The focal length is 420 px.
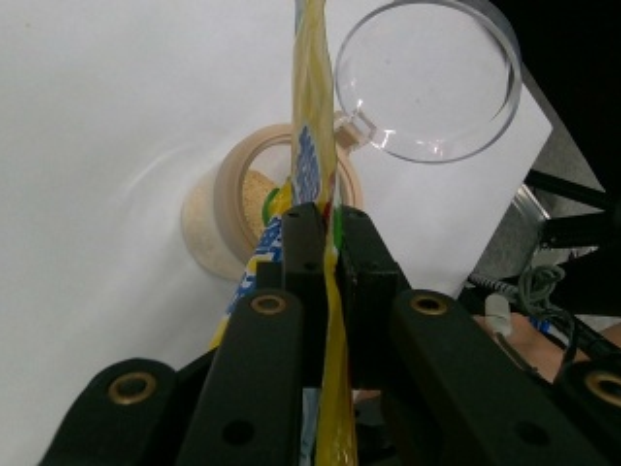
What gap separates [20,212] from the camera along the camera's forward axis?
0.230 m

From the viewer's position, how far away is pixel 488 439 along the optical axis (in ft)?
0.164

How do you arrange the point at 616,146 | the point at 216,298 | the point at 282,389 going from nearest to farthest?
the point at 282,389
the point at 216,298
the point at 616,146

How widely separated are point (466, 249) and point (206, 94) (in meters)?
0.269

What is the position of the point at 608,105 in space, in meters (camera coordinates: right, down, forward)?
(0.813, -0.349, 1.209)

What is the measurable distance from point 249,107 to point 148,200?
102 millimetres

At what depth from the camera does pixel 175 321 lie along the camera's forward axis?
0.268 metres

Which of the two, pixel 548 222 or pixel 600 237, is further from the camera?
pixel 548 222

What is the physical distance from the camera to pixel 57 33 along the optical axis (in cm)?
24.8

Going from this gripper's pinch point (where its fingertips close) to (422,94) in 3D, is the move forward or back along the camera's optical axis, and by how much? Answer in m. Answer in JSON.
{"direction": "forward", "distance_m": 0.096}

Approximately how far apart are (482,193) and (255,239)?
0.963ft

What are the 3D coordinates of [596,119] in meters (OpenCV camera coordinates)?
(0.825, -0.329, 1.275)

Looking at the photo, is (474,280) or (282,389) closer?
(282,389)

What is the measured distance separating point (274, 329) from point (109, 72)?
258 mm

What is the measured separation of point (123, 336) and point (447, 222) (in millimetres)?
287

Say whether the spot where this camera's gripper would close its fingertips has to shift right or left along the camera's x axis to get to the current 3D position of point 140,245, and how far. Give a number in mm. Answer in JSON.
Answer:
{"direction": "left", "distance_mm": 110}

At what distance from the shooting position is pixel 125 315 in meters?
0.253

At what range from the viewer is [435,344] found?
6.5cm

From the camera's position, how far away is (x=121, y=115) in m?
0.262

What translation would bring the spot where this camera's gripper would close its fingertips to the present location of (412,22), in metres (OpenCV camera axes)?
(0.040, -0.089, 0.064)

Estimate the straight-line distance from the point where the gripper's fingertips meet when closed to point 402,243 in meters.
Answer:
0.265

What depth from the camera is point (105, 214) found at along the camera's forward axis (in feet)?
0.829

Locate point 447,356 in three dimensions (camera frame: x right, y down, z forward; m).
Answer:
(0.020, 0.018, 0.063)

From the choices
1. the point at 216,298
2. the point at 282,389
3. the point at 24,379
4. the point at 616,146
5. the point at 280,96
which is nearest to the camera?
the point at 282,389

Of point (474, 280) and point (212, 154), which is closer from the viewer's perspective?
point (212, 154)

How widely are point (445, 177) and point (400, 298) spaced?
34.2 cm

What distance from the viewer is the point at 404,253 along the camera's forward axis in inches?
14.40
